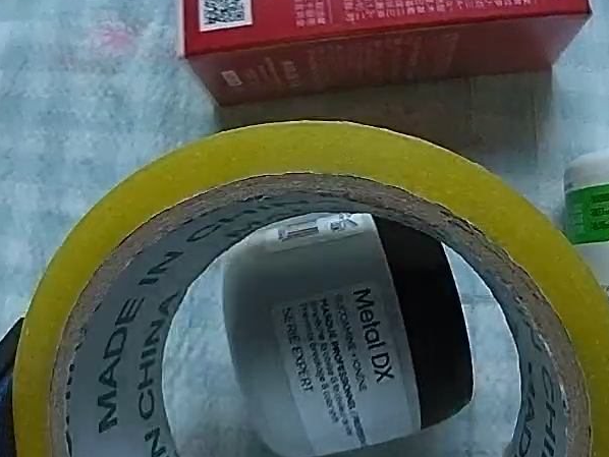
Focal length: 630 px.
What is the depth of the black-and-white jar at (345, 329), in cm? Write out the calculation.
Real span ≈ 5.0 cm
Edge pixels: (231, 356), (459, 303)
Apparent span = √((459 - 231)² + (356 - 303)²) = 234 px
Distance from the camera = focal length × real span / apparent span = 630 × 5.0 / 234 = 13.5 cm
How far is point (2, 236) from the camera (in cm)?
18.0
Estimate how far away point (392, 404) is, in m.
0.124
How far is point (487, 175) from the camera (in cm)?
8.2
